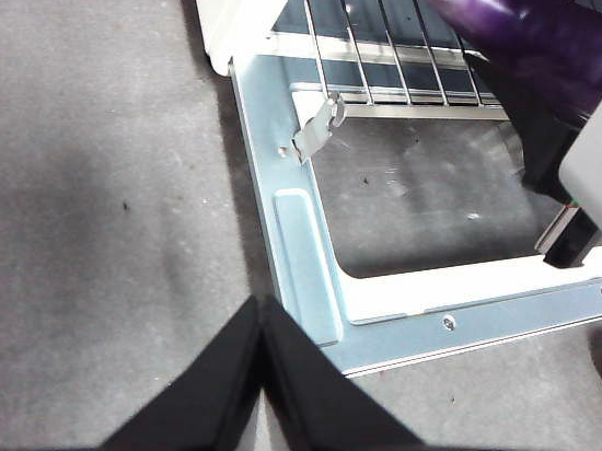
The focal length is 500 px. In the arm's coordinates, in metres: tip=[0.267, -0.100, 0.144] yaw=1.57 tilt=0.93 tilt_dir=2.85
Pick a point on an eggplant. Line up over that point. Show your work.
Eggplant: pixel (544, 39)
Going straight down, the gripper lands at: (169, 382)
Offset right in the image ≈ 0.130 m
Offset up in the image ≈ 0.130 m
Image right, in the arm's axes = (cos(yaw), sin(yaw)) = (cos(1.57), sin(1.57)) = (0.001, 1.000)
Image up, in the arm's axes = (-sin(yaw), cos(yaw)) = (-1.000, 0.001)
Move = offset right × image right + offset up × image up = 0.130 × (0.001, 1.000) + 0.130 × (-1.000, 0.001) = (-0.130, 0.130) m
New position = tip + move = (0.267, -0.100) + (-0.130, 0.130) = (0.137, 0.030) m
Length of the move = √((-0.130)² + 0.130²) = 0.184 m
Lined up before moving (within 0.02 m)? 0.184 ≥ 0.02, so no
